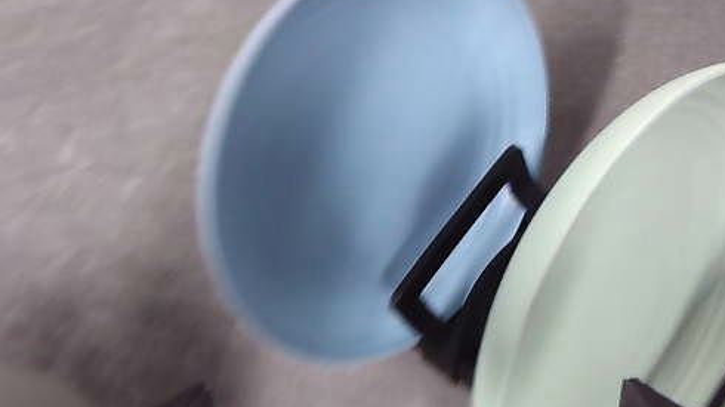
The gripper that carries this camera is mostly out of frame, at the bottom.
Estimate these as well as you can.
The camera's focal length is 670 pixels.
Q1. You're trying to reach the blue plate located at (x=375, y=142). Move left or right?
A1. left

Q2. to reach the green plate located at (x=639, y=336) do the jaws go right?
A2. yes

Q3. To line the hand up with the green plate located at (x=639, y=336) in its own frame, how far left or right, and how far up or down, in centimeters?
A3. 9.7 cm right, 7.1 cm down

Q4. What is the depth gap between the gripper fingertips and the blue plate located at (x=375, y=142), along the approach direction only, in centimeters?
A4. 22.6 cm

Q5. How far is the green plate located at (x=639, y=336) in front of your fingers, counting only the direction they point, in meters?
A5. 0.152 m

